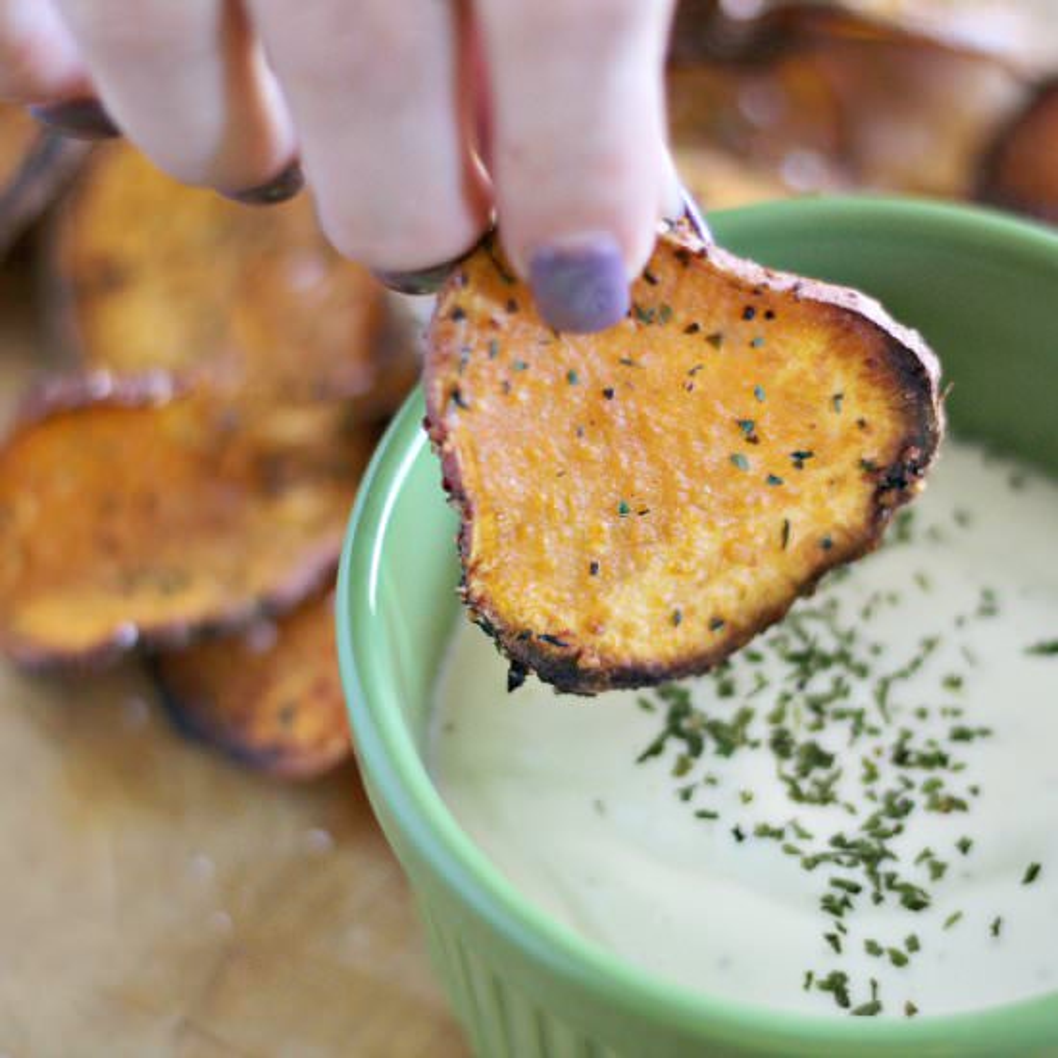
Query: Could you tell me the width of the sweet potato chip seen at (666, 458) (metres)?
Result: 0.050 m.
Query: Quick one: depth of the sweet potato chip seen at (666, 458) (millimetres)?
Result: 231 mm.
